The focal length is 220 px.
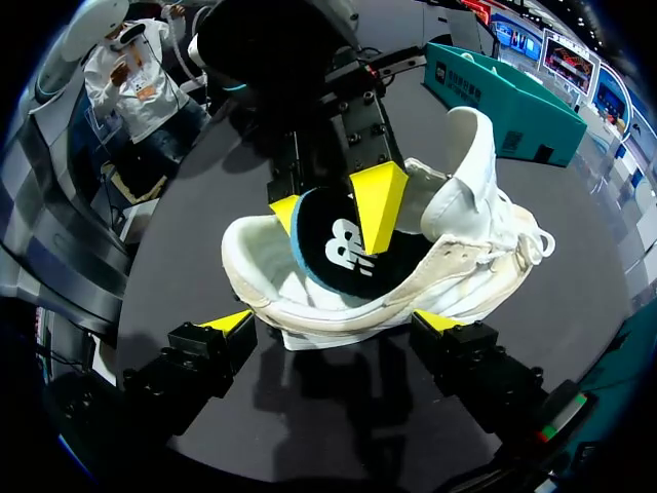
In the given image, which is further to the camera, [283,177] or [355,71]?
[283,177]

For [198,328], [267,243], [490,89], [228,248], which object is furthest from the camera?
[490,89]

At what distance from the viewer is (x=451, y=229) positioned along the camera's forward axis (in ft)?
0.281

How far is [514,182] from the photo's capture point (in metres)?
0.254

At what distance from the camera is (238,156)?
34.4 centimetres

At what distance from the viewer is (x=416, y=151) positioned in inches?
11.94

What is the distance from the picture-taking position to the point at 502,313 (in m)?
0.163

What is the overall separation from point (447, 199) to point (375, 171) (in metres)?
0.033

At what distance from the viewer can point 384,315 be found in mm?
106

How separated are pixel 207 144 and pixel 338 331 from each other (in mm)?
476

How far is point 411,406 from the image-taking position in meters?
0.135

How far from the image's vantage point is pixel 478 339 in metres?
0.061

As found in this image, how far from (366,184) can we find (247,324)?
8.9cm

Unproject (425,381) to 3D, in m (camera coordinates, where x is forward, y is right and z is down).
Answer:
(0.146, 0.080, 0.126)

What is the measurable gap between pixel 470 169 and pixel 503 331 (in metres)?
0.189

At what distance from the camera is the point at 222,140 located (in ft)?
1.288

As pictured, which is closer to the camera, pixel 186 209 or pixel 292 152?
pixel 292 152

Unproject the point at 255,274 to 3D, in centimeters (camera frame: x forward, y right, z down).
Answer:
(10.1, -3.8, 1.9)

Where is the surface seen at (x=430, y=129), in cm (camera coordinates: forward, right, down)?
(33.6, 17.9, -19.5)

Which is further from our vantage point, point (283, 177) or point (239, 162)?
point (239, 162)

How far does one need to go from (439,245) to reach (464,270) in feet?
0.110

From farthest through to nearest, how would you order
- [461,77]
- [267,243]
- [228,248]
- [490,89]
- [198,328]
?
[461,77] > [490,89] > [267,243] > [228,248] > [198,328]

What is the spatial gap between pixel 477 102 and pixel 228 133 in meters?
0.518
